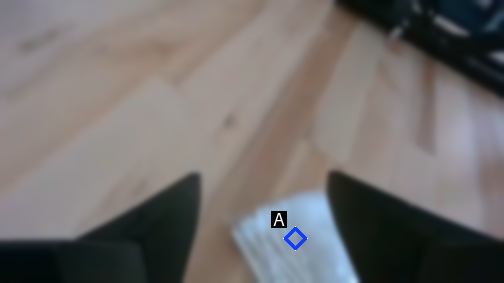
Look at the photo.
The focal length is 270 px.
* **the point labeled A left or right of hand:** right
